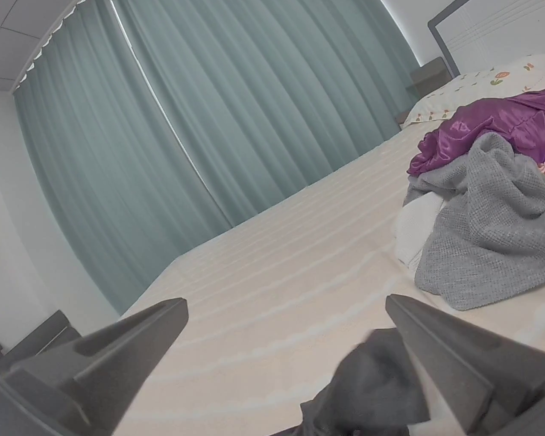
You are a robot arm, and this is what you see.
| nearest pick (the surface at 443,129, the surface at 272,163) | surface at 443,129 |
| nearer to lens (the surface at 375,231 / the surface at 257,70) | surface at 375,231 |
| dist the surface at 257,70 to the surface at 212,98 (mm) | 349 |
| far object the surface at 212,98 vs the surface at 303,357 | surface at 212,98 |
| the surface at 403,19 camera range (mm) | 926 |
| the surface at 375,231 → the surface at 403,19 length (mm) | 1519 |
